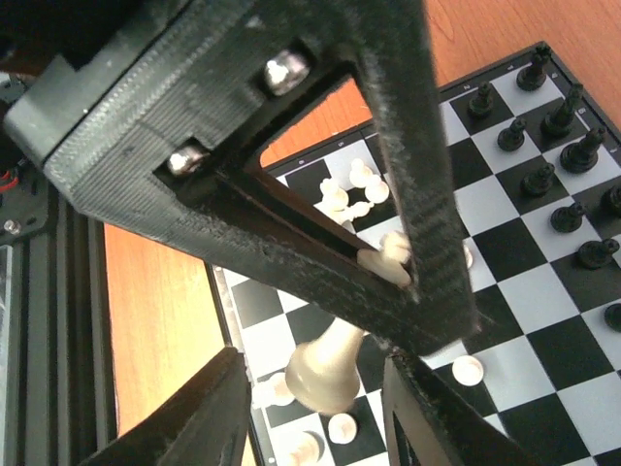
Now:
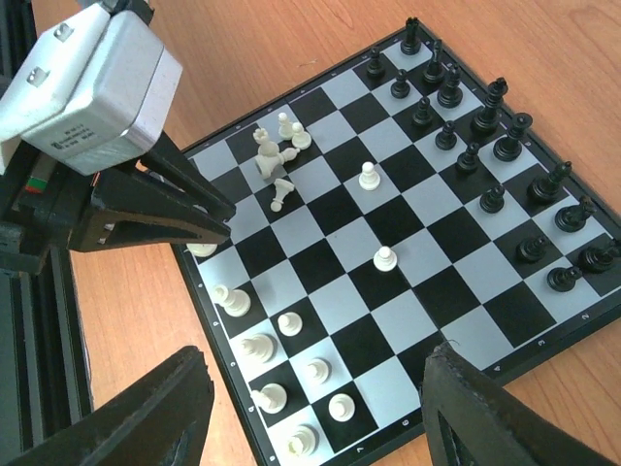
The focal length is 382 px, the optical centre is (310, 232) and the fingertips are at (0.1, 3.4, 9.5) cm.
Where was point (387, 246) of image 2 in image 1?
[472, 351]
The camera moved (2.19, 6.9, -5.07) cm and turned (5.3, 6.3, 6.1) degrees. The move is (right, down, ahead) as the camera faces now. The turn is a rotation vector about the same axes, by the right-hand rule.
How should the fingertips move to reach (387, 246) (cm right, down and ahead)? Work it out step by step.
In image 1: (472, 351)
Lens distortion: small
Corrected for the turn = (472, 351) rotated by (-5.3, -6.3, -6.1) degrees = (442, 369)
Parallax in y = 369 - 246 = 123 px
Pixels from centre = 369 - 232 = 137 px
Depth = (focal length · move down - pixels from centre · move ahead) / parallax = (382 · 6.9 - 137 · (-5.07)) / 123 = (2635.8 - (-694.59)) / 123 = 3330.39 / 123 = 27.1 cm
Right of the camera = (x - centre x) · depth / focal length = (387 - 310) · 27.1 / 382 = 5.5 cm
Down from the camera = (y - centre y) · depth / focal length = (246 - 232) · 27.1 / 382 = 1.0 cm
Offset = (right, down, depth) - fingertips = (5.5, 1.0, 27.1) - (0.1, 3.4, 9.5) = (5.4, -2.4, 17.6) cm
Would closing now pinch that exact spot? no
